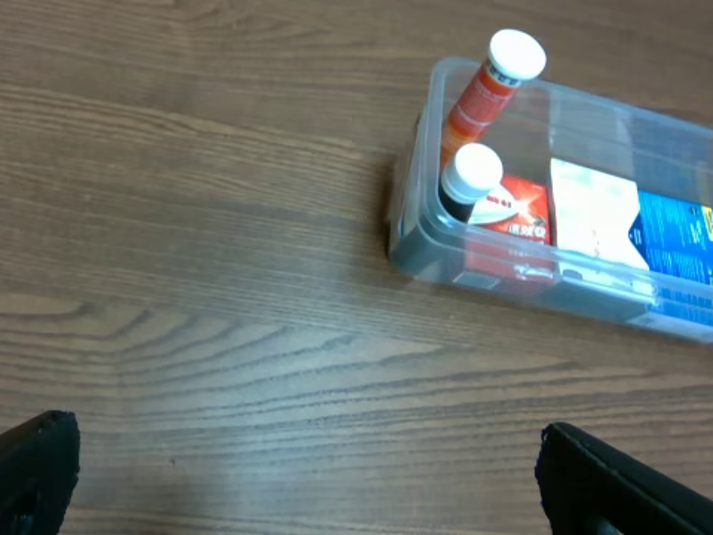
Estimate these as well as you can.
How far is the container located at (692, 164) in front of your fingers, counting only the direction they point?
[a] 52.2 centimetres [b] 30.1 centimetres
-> [b] 30.1 centimetres
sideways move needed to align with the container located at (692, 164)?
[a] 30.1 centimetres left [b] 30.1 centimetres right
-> [b] 30.1 centimetres right
